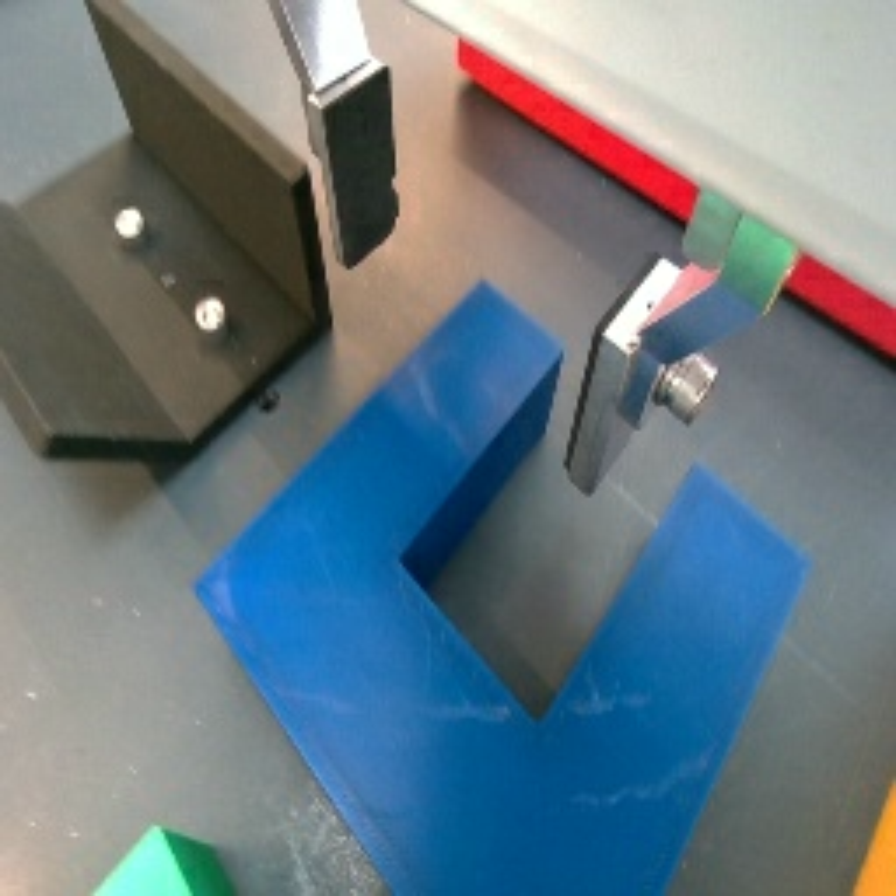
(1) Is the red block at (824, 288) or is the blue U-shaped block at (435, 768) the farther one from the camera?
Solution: red block
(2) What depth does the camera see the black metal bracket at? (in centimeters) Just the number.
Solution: 18.9
